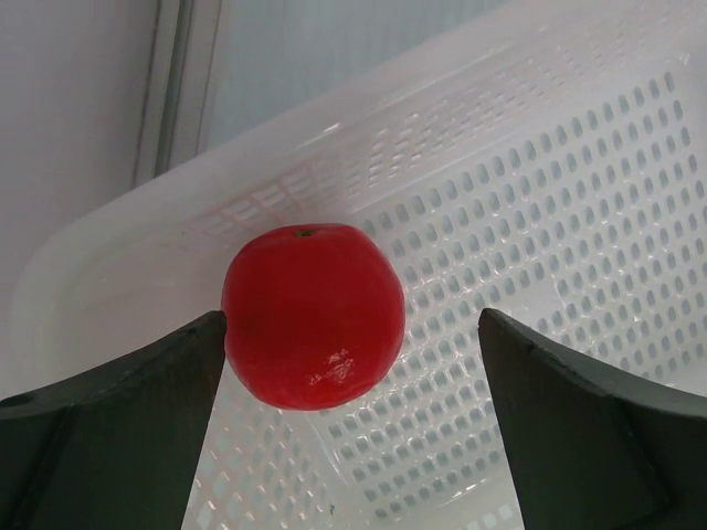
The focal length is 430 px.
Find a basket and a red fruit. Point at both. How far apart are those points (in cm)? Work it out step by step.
Basket: at (574, 221), depth ≈ 23.4 cm
Red fruit: at (312, 315), depth ≈ 14.7 cm
Offset in the image plane ≈ 14.0 cm
Depth offset = 23.4 - 14.7 = 8.7 cm
Straight-line distance = sqrt(offset in the image plane^2 + depth offset^2) = sqrt(14.0^2 + 8.7^2) = 16.5 cm
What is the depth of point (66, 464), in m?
0.07
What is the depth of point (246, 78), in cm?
20.2
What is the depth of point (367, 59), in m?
0.21
